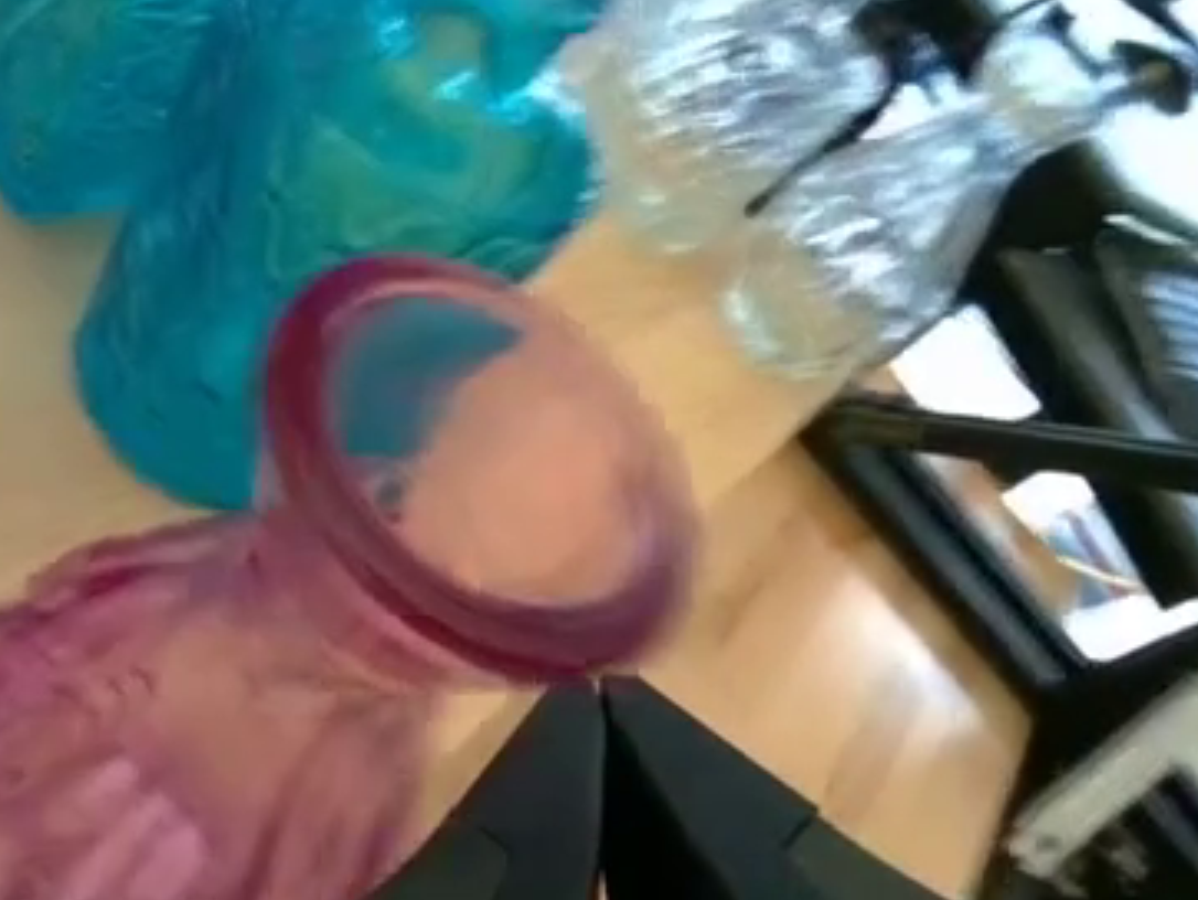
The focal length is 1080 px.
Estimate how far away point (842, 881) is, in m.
0.064
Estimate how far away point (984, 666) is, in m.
0.618
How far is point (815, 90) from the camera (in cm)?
29.9
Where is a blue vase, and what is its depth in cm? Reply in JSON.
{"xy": [382, 137], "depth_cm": 14.4}
